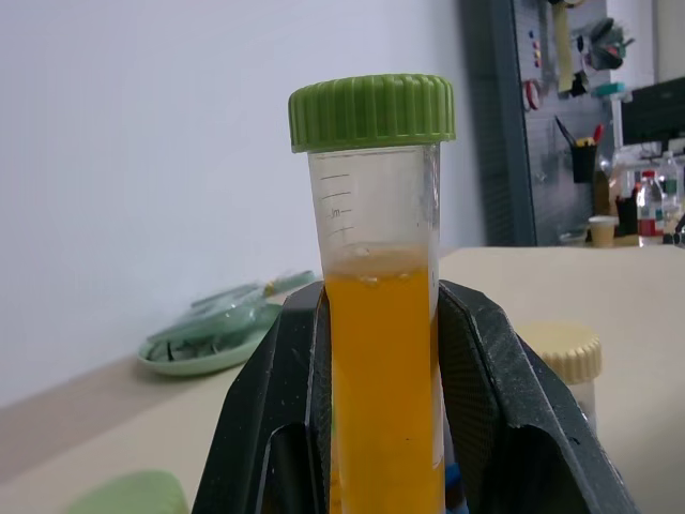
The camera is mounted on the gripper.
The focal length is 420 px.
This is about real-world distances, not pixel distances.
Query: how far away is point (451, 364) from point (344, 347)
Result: Best guess: 22 millimetres.
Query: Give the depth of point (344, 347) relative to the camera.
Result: It's 90 millimetres away.
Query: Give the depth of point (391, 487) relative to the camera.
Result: That's 93 millimetres.
